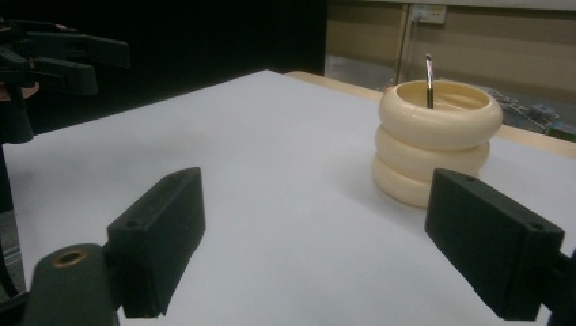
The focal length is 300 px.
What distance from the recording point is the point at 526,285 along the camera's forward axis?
0.066 meters

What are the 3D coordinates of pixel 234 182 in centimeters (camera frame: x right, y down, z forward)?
(-6.1, 2.3, 33.9)

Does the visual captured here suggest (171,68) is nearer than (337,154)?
No

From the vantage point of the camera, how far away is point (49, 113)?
0.723 meters

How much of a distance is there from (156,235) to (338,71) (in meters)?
2.685

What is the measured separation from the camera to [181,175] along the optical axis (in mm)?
87

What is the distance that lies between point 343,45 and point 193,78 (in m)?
1.317

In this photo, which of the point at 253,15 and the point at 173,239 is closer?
the point at 173,239

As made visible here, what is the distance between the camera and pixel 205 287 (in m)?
0.228

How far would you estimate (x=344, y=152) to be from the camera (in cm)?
38.2

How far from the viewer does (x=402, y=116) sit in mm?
252

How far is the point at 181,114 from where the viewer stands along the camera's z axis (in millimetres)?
499

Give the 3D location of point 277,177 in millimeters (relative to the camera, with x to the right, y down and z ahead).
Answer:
(-11, 17, 345)

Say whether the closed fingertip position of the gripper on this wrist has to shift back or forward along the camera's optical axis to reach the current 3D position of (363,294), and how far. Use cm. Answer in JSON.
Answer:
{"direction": "forward", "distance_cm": 10.6}

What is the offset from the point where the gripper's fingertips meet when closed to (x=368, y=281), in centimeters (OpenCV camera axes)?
(5.4, 8.5, 11.4)

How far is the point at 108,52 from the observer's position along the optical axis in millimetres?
306

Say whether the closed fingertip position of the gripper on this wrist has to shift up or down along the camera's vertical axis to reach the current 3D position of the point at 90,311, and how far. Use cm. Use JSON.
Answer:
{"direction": "down", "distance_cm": 1.7}

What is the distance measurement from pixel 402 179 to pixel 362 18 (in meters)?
1.819

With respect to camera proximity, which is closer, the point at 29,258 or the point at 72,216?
the point at 29,258

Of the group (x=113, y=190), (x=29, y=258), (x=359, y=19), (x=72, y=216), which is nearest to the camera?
(x=29, y=258)

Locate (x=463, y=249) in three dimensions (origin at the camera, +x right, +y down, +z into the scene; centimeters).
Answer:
(4.9, 2.4, 8.1)

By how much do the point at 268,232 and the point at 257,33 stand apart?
1.060m

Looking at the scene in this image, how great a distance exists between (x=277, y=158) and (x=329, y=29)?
191.3 cm

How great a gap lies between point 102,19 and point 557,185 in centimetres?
96.3

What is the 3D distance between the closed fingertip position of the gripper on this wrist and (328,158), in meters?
0.265

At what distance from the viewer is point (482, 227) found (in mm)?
75

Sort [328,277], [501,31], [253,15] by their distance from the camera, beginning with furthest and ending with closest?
[501,31] > [253,15] > [328,277]
